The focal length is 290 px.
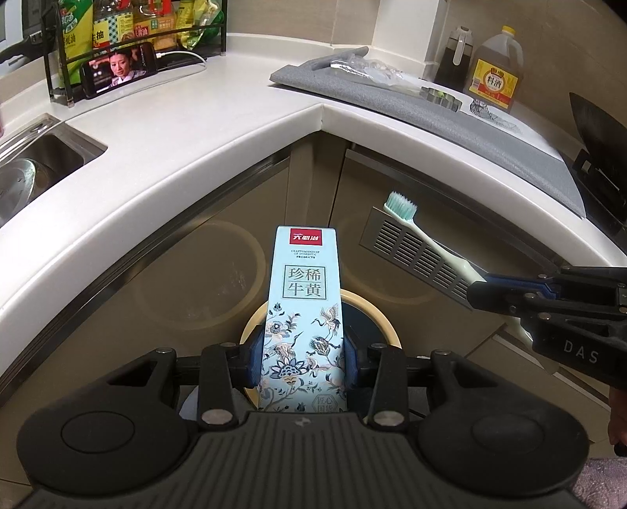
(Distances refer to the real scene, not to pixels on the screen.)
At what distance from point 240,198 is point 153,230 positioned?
0.12m

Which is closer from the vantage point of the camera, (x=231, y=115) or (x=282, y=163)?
(x=231, y=115)

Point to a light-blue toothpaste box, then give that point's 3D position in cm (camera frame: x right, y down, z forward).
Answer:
[303,309], at (-0.5, 2.7, 14.4)

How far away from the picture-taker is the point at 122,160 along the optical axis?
216 mm

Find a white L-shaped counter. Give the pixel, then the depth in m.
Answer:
(203,129), 0.264 m

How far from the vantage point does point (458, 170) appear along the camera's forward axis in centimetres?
30.0

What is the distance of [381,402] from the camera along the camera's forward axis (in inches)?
2.59

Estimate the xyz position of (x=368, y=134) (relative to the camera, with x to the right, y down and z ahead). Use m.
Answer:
(0.068, -0.149, 0.337)

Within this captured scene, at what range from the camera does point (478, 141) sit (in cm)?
31.5

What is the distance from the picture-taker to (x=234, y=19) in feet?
1.71

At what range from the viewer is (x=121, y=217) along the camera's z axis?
17.4 centimetres

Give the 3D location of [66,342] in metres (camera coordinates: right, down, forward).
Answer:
(-0.202, 0.071, 0.168)

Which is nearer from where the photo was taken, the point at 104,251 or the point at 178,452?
the point at 178,452

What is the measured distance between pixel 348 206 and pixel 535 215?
0.900 ft

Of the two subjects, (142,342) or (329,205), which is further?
(329,205)

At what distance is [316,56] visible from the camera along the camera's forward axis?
49.9cm

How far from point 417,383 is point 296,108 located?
0.33m

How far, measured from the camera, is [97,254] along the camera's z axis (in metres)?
0.16

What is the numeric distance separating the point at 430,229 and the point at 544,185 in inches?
7.22

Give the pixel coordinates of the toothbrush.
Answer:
[426,238]
